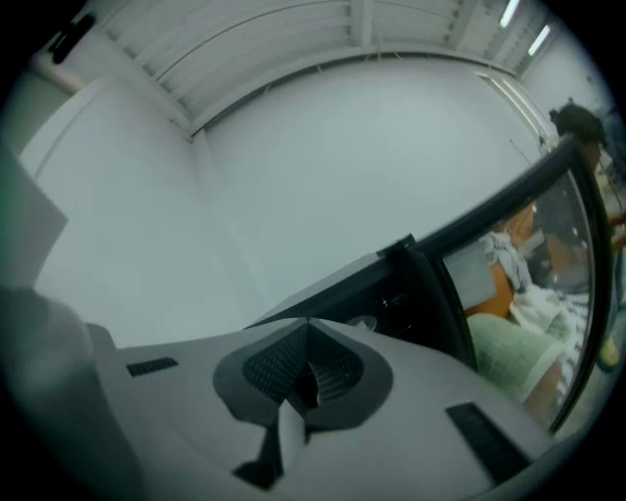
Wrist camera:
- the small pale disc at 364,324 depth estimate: 352 mm.
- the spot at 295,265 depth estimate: 755 mm.
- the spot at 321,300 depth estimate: 256 mm.
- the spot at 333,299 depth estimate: 254 mm.
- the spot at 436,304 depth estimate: 175 mm.
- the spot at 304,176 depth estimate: 793 mm.
